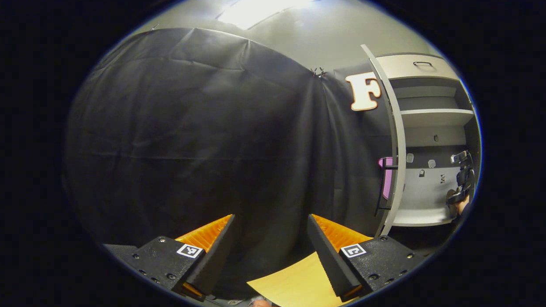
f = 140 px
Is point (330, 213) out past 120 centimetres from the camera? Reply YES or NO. NO
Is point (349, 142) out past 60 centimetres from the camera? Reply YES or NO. YES
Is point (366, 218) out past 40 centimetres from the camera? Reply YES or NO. YES
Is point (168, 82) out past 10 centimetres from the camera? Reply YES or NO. YES
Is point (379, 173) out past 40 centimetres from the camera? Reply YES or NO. YES
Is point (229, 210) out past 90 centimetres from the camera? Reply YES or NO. NO
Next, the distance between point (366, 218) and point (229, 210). about 99.3 centimetres
